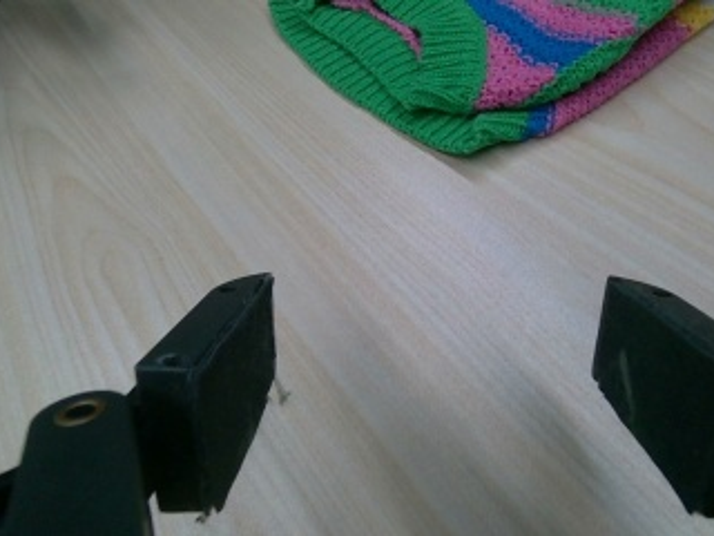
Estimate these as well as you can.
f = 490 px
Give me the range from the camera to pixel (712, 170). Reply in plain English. Somewhere near 5.7 in.
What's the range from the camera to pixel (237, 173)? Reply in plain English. Roughly 7.2 in.
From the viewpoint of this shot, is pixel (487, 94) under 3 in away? Nope
